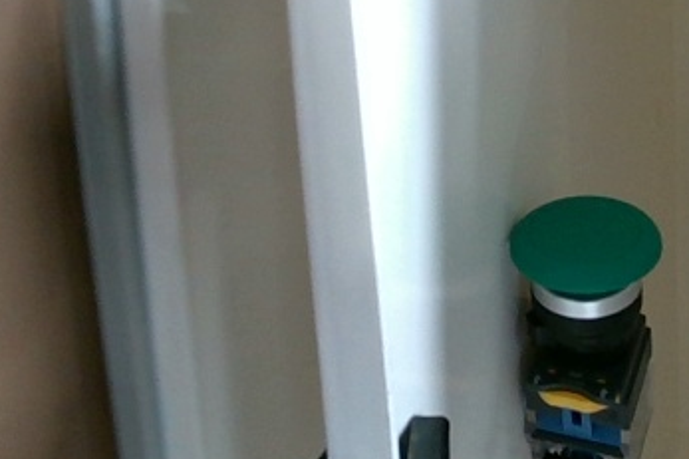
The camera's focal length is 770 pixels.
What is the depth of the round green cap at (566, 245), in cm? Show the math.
Physical size ~ 3.9 cm
Endpoints: (511, 245), (662, 245)
Size in the image = 662 - 511 = 151 px
Distance from the camera = focal length * physical size / size in the image = 770 * 3.9 / 151 = 19.9 cm
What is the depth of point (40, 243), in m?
0.18
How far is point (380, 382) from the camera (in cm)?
12.7
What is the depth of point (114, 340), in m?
0.19
